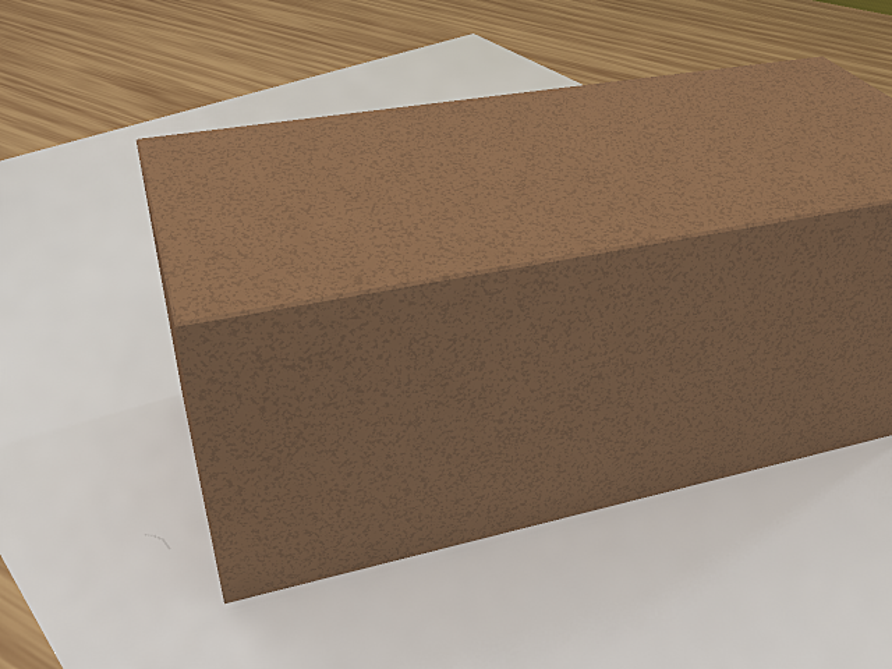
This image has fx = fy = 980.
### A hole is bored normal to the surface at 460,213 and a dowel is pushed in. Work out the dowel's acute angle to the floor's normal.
0 deg

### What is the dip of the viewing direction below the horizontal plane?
37 deg

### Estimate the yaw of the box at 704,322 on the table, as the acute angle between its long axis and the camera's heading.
70 deg

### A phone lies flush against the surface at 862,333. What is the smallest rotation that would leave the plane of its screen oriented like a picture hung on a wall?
0 deg

